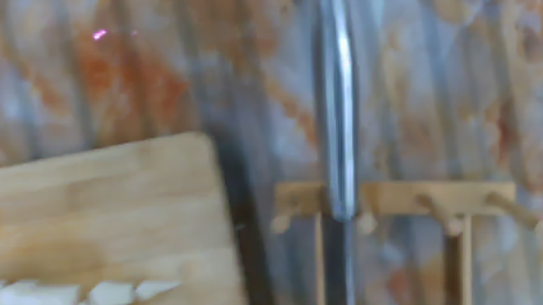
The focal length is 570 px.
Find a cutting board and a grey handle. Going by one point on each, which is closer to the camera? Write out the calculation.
Cutting board: at (111, 214), depth ~ 38.5 cm
Grey handle: at (337, 84), depth ~ 29.5 cm
Comparison: 29.5 < 38.5
Closer to the camera: grey handle
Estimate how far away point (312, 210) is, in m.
0.382
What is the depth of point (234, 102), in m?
0.391
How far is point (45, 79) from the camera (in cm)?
39.5
